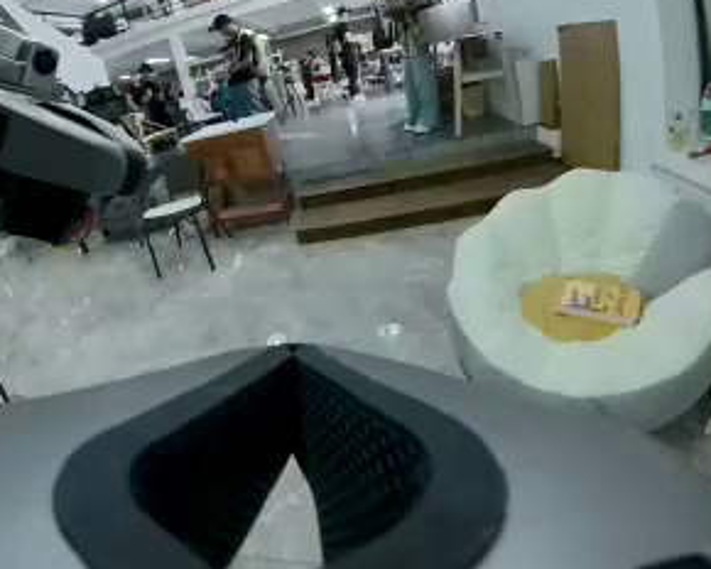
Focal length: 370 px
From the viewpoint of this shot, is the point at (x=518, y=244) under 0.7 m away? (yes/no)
no
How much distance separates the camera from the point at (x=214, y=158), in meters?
approx. 2.214 m
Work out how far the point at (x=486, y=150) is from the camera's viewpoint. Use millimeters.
approx. 2458 mm
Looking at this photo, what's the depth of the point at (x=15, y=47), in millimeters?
approx. 136 mm
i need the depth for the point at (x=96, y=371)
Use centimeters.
approx. 152.2 cm
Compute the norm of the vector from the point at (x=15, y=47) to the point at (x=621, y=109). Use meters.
approx. 2.371 m
